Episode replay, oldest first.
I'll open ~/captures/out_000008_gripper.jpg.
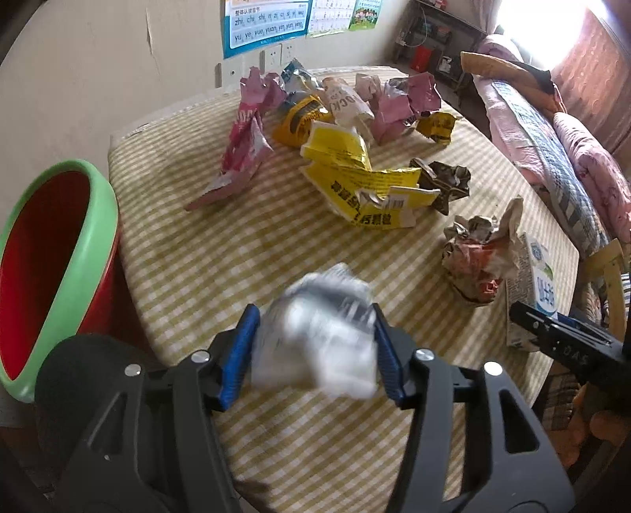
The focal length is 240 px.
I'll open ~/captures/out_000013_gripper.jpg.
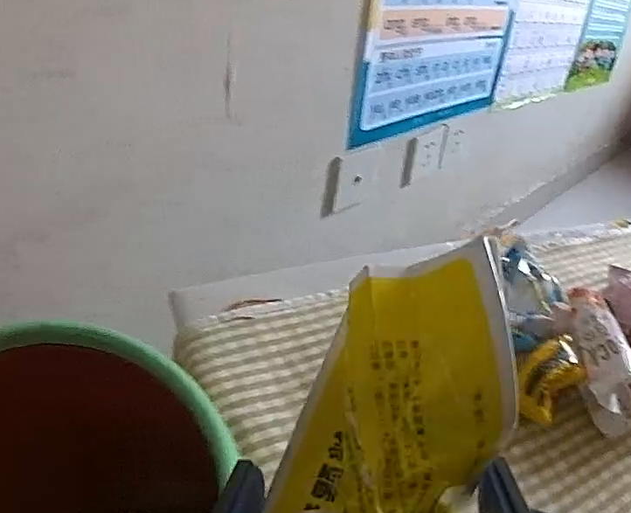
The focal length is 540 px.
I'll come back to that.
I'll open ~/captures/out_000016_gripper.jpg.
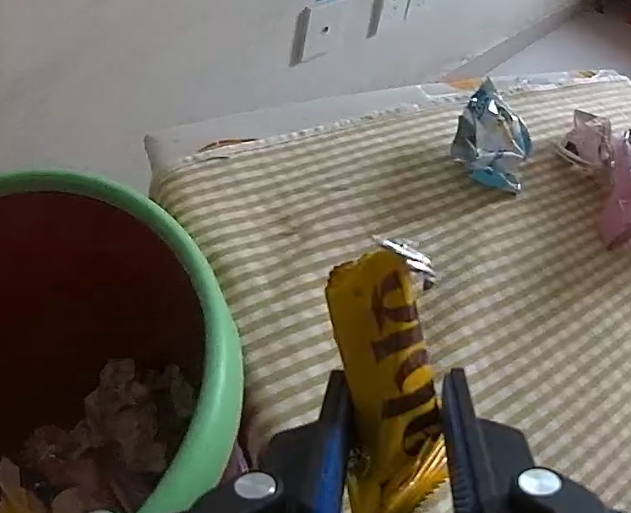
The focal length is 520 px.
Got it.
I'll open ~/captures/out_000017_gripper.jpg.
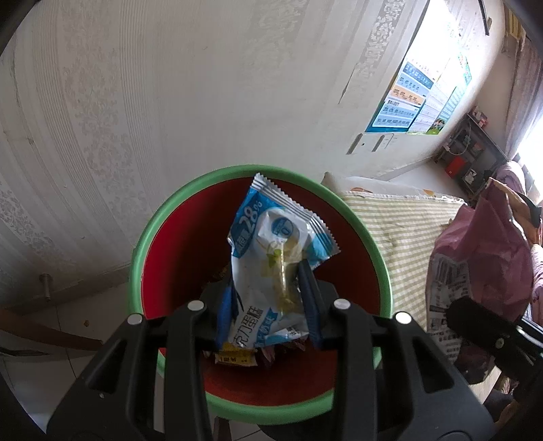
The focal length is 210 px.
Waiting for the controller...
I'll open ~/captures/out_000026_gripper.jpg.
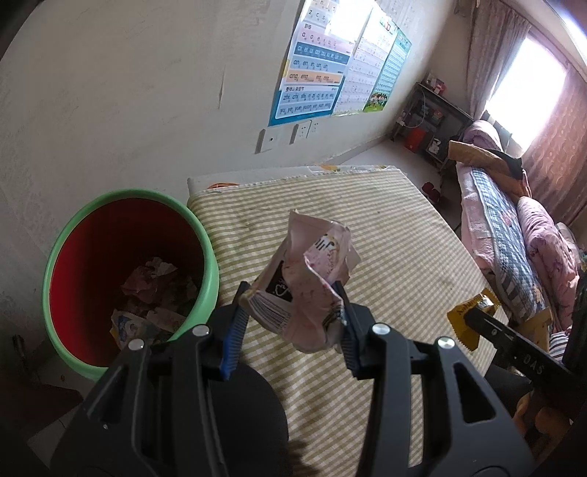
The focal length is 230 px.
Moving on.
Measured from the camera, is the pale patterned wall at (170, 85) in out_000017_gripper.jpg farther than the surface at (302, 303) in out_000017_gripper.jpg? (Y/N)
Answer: Y
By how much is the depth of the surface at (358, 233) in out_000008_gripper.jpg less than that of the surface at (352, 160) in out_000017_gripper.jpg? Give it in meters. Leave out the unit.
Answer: 0.510
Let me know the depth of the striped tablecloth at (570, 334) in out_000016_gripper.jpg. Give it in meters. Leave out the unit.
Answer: 0.286
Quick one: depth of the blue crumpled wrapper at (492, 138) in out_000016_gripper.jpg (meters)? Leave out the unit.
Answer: 0.348
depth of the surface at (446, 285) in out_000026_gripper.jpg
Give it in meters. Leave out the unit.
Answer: 0.339
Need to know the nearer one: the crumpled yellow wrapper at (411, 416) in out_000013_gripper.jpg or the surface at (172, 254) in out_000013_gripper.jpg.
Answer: crumpled yellow wrapper at (411, 416) in out_000013_gripper.jpg
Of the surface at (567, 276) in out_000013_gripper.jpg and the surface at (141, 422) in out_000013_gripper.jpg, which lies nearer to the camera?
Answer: surface at (141, 422) in out_000013_gripper.jpg
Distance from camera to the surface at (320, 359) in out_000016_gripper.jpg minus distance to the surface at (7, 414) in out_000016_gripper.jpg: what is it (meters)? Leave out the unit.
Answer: -0.084
